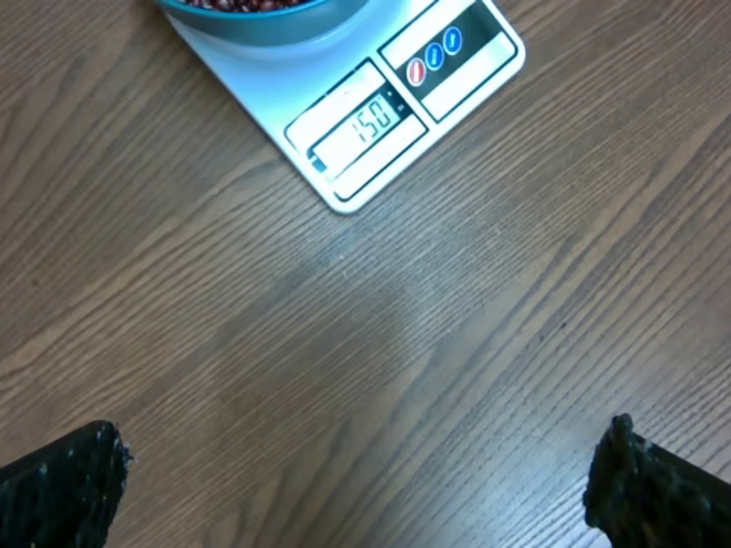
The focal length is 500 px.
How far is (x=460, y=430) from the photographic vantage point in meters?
0.30

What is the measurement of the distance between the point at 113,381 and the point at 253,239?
12.2 cm

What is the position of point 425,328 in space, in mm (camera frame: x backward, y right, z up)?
(-306, 37, -33)

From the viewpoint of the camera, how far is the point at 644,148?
12.22 inches

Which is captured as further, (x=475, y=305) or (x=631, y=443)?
(x=475, y=305)

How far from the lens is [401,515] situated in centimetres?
30.2

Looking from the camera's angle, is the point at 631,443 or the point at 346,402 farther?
the point at 346,402

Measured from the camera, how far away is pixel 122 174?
1.005 feet

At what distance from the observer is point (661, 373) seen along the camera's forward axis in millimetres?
306

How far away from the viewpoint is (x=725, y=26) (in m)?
0.31

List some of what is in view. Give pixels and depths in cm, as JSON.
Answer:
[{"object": "scale", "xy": [395, 105], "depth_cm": 29.1}]

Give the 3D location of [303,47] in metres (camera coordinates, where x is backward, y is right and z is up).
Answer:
(-0.272, -0.034, 0.125)

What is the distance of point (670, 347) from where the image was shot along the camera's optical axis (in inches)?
12.08

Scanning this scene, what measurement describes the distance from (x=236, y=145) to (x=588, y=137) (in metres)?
0.22

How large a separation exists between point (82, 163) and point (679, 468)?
0.34 metres

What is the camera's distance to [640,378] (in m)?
0.31

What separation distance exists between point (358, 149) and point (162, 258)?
0.14 metres
